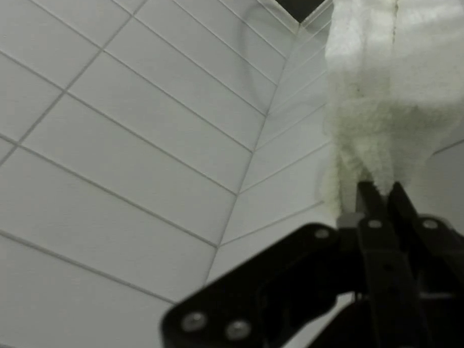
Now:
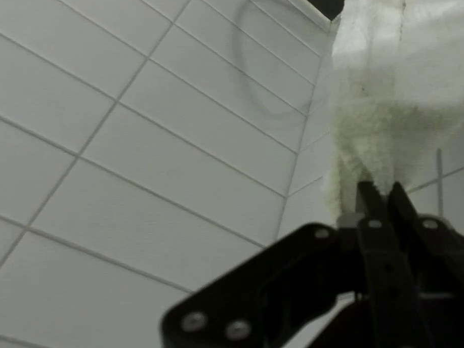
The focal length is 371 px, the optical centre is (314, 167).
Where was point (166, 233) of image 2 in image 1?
[107, 225]
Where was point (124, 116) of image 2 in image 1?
[72, 106]
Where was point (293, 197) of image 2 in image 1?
[244, 195]
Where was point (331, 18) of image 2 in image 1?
[300, 21]
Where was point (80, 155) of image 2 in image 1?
[20, 143]
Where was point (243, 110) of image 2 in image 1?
[200, 106]
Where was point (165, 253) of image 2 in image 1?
[105, 245]
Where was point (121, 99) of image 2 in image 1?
[69, 90]
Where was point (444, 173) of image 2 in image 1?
hidden
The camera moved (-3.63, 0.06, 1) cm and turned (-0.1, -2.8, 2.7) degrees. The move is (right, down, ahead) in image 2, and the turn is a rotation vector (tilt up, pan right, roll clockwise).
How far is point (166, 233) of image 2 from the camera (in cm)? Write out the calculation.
Match in image 1: (107, 225)
Lens distortion: small
Without the rotation = (107, 225) rotated by (0.1, 2.8, -2.7) degrees = (133, 232)
Shift in x = 133 − 166 = -33 px
Pixels from centre = 133 − 314 = -181 px
Depth = (focal length × move right − pixels from centre × move ahead) ÷ shift = (371 × (-3.63) − (-181) × 1) ÷ (-33) = (-1346.73 − (-181)) ÷ (-33) = -1165.73 ÷ (-33) = 35.3 cm
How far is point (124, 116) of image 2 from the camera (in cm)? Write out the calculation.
Match in image 1: (72, 106)
Lens distortion: small
Without the rotation = (72, 106) rotated by (0.1, 2.8, -2.7) degrees = (94, 118)
Shift in x = 94 − 124 = -30 px
Pixels from centre = 94 − 314 = -220 px
Depth = (focal length × move right − pixels from centre × move ahead) ÷ shift = (371 × (-3.63) − (-220) × 1) ÷ (-30) = (-1346.73 − (-220)) ÷ (-30) = -1126.73 ÷ (-30) = 37.6 cm
